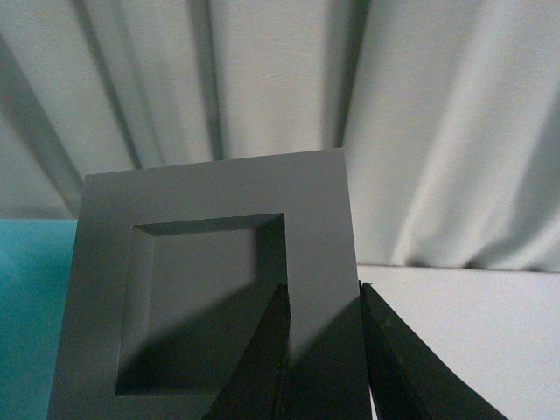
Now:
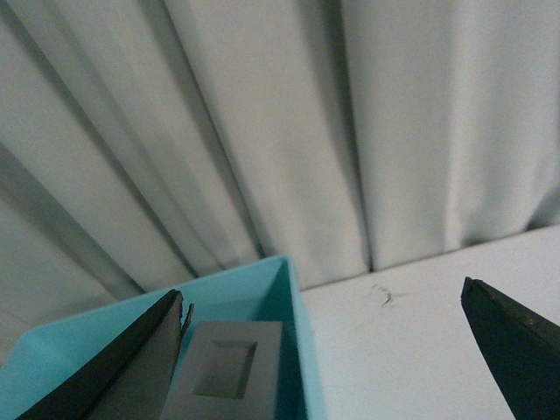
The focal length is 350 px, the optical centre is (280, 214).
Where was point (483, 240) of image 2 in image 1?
[425, 265]
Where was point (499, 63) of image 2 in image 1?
[489, 115]
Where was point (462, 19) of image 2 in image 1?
[470, 66]
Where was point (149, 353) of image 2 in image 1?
on the gripper
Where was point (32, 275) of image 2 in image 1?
out of view
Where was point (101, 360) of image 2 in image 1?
on the gripper
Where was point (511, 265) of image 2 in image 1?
[439, 294]
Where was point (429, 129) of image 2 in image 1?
[409, 154]
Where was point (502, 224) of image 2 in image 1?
[446, 256]
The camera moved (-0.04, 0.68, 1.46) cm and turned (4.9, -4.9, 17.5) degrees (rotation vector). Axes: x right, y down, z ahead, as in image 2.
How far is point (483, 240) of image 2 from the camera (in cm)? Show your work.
Same point in image 1: (425, 265)
Lens distortion: small
Corrected for the turn = (425, 265) rotated by (-4.9, 4.9, -17.5) degrees = (477, 245)
Shift in x = 477 - 483 = -6 px, too small to triangulate
Depth: about 42.6 cm
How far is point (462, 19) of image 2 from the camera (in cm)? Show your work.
Same point in image 1: (470, 66)
Lens distortion: small
Corrected for the turn = (470, 66) rotated by (-4.9, 4.9, -17.5) degrees = (451, 40)
Shift in y = 40 - 19 = 21 px
Pixels from centre = 40 - 214 = -174 px
Depth = (focal length * move down - pixels from centre * move ahead) / shift = (350 * 0.68 - (-174) * 1.46) / 21 = (238 - (-254.04)) / 21 = 492.04 / 21 = 23.4 cm
